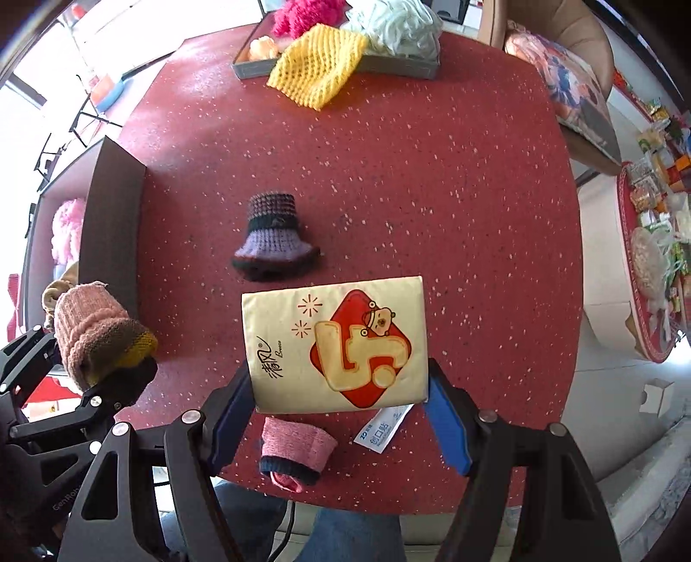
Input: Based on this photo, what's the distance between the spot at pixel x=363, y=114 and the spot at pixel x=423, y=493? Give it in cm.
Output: 43.6 cm
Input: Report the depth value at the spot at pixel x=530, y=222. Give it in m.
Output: 0.238 m
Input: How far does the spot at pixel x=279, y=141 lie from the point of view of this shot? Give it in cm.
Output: 26.2 cm
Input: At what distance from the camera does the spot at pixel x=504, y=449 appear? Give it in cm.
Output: 5.7 cm
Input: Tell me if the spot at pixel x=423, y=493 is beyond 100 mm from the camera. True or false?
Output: True
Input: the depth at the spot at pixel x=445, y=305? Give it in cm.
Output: 23.8 cm
